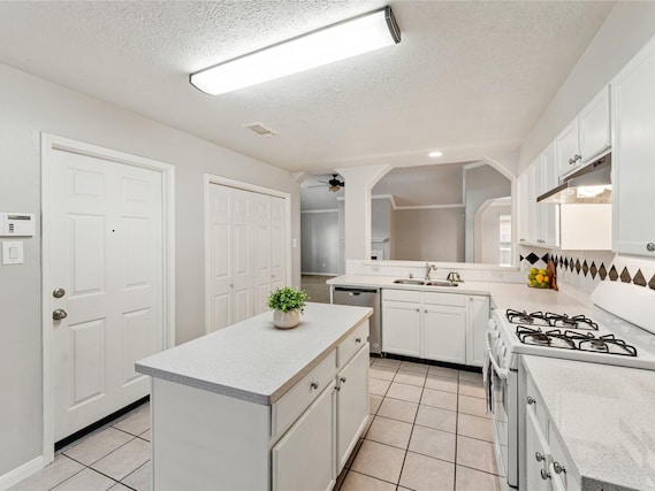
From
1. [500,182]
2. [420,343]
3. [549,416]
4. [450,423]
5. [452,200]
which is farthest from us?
[452,200]

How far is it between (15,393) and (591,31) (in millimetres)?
3618

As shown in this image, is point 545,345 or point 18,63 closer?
point 545,345

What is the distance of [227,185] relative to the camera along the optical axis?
133 inches

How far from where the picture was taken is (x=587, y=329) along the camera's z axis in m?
1.58

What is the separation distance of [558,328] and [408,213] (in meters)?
6.31

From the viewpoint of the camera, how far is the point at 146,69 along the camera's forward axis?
5.92 ft

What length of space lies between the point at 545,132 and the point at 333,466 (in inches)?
107

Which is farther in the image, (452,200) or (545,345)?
(452,200)

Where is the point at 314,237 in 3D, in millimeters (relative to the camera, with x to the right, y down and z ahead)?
(-408, -271, 10111)

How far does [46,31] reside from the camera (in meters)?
1.49

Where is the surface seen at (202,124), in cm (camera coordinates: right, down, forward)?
(-109, -106, 266)

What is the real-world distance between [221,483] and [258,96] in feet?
7.16

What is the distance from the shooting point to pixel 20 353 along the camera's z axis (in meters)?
1.80

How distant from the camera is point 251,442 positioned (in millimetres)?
1077

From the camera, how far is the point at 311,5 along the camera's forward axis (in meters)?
1.28

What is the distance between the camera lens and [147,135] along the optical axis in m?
2.51

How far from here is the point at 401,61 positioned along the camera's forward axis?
66.0 inches

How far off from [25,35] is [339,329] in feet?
7.08

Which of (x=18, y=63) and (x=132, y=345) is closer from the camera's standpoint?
(x=18, y=63)

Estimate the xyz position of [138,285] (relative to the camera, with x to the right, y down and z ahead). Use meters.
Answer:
(-1.54, 0.33, 2.50)

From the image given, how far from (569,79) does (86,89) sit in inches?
121

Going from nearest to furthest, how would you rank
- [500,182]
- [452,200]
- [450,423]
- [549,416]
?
1. [549,416]
2. [450,423]
3. [500,182]
4. [452,200]
